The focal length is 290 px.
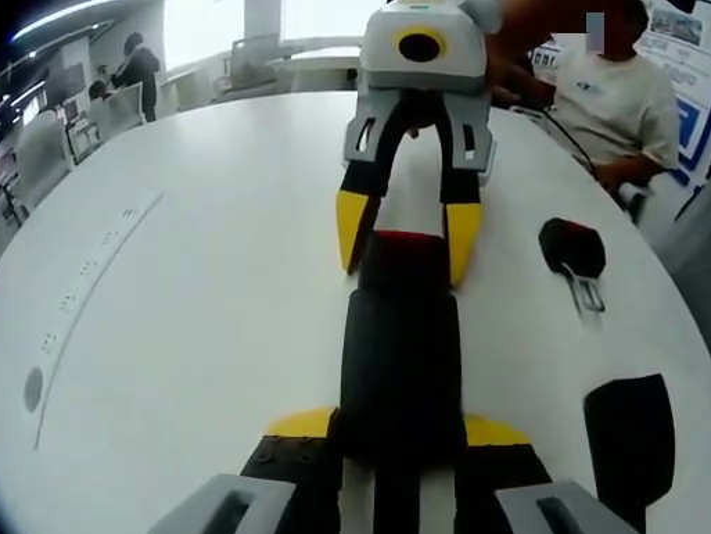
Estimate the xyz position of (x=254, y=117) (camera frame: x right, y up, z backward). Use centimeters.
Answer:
(-20.0, 28.4, -49.1)

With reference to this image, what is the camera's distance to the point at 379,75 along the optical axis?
6.27 inches

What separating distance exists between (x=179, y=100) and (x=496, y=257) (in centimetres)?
433.7

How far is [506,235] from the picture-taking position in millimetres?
227

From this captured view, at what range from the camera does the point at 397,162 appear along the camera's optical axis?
0.318 meters

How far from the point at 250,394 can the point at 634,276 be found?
33.2 centimetres

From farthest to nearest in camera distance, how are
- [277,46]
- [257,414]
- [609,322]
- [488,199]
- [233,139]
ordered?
[277,46] → [233,139] → [488,199] → [609,322] → [257,414]

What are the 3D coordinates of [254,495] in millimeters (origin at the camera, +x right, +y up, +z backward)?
(-27, -55, -54)

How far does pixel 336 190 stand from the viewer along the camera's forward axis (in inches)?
10.73

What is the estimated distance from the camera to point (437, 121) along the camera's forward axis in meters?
0.199

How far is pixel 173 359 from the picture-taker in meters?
0.148

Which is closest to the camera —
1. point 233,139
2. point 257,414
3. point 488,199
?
point 257,414

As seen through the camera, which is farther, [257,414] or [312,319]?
[312,319]

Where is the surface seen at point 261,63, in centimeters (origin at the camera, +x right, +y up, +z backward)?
(-106.2, 213.2, -246.6)

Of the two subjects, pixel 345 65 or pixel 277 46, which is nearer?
pixel 345 65

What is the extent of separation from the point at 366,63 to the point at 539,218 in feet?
0.705

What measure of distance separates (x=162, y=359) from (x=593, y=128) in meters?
1.034

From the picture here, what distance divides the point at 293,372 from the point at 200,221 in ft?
0.585

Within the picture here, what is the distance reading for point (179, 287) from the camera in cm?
18.9

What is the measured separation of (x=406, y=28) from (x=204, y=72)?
4203 millimetres

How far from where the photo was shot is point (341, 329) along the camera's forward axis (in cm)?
16.5

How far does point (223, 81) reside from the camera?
104.88 inches

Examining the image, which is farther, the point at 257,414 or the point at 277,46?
the point at 277,46
